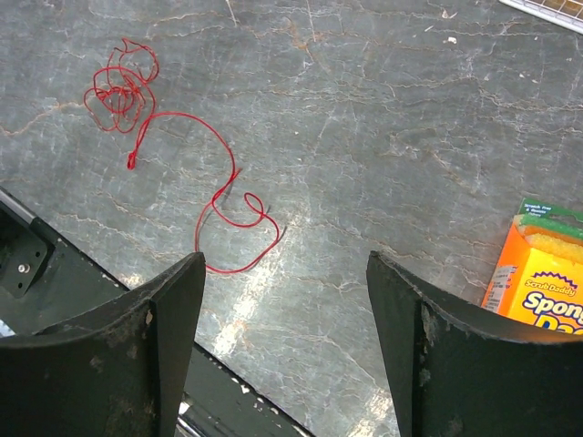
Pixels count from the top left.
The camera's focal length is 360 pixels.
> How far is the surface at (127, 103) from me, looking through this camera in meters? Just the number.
0.393
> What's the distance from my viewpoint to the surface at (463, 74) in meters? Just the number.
0.298
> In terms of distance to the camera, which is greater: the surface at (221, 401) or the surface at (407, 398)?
surface at (221, 401)
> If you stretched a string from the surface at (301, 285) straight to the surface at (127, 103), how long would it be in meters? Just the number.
0.279
